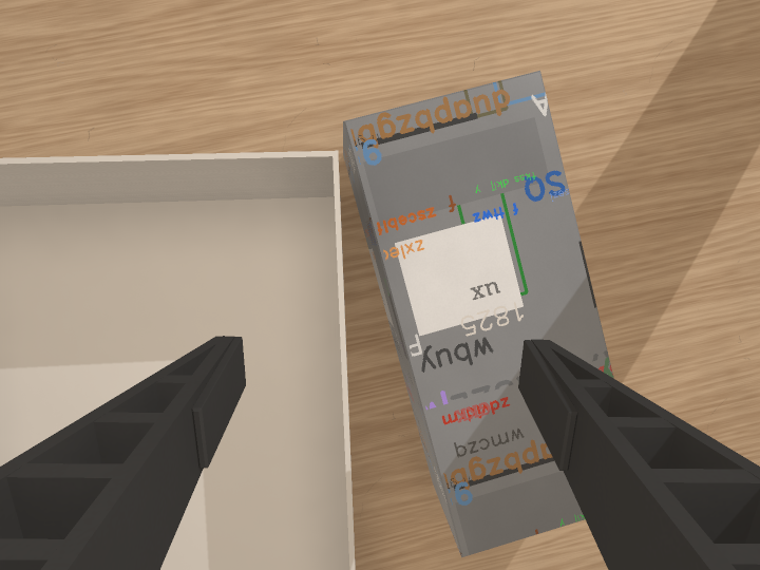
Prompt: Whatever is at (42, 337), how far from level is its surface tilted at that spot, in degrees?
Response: 0 deg.

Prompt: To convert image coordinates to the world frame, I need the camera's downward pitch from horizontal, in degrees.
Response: 85 deg.

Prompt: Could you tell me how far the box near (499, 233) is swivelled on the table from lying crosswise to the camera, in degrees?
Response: 75 deg.

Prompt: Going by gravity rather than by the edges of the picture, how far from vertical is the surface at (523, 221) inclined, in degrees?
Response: 90 deg.

